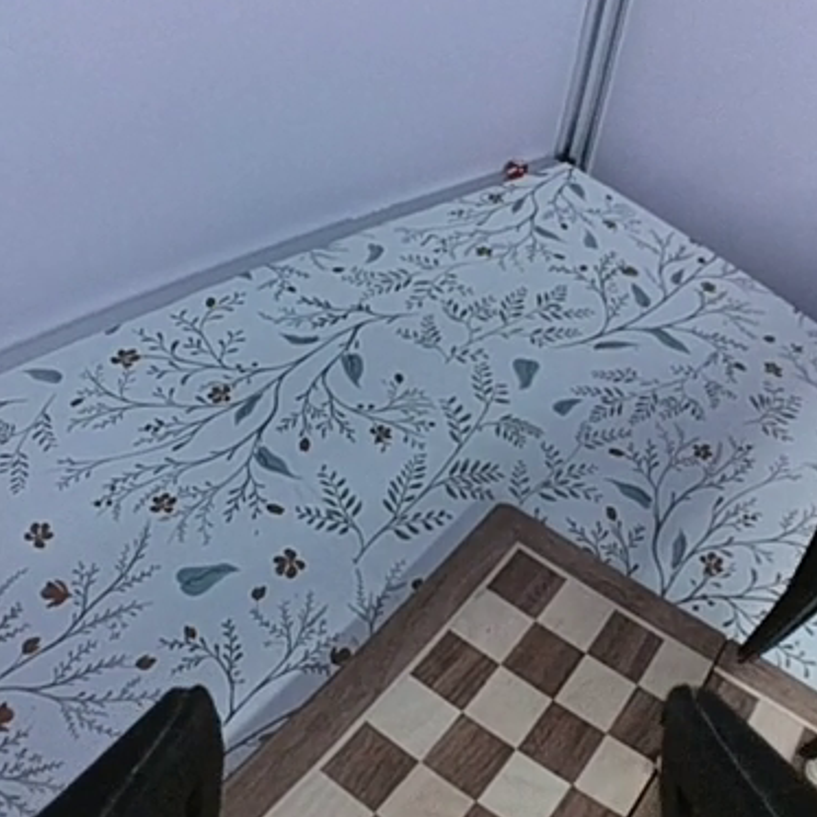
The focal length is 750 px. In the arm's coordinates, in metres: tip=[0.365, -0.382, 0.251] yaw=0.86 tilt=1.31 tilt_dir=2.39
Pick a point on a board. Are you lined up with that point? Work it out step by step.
Board: pixel (480, 750)
Spot straight below the gripper: below the image
Error right in the image ≈ 0.050 m
Error up in the image ≈ 0.072 m
Image right, in the arm's axes = (cos(yaw), sin(yaw)) = (cos(0.86), sin(0.86)) = (0.652, 0.758)
Image up, in the arm's axes = (-sin(yaw), cos(yaw)) = (-0.758, 0.652)
Move = error right × image right + error up × image up = 0.050 × (0.652, 0.758) + 0.072 × (-0.758, 0.652) = (-0.022, 0.085) m
New position = tip + move = (0.365, -0.382) + (-0.022, 0.085) = (0.343, -0.297) m
Distance to move = √((-0.022)² + 0.085²) = 0.088 m
Lined up (within 0.02 m)? 0.088 ≥ 0.02, so no
